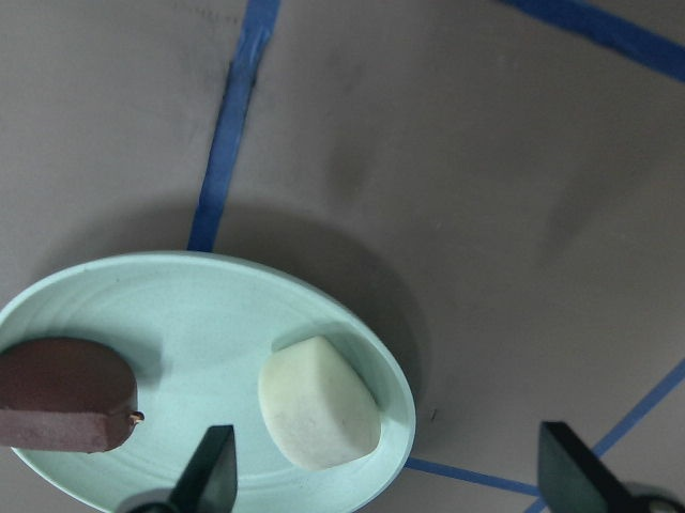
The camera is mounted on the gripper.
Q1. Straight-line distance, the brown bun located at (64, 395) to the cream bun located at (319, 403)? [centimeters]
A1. 10.5 cm

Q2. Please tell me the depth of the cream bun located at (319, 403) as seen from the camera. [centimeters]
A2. 21.3 cm

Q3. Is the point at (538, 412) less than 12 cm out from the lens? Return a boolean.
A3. false

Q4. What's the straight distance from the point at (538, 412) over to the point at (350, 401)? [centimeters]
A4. 11.4 cm

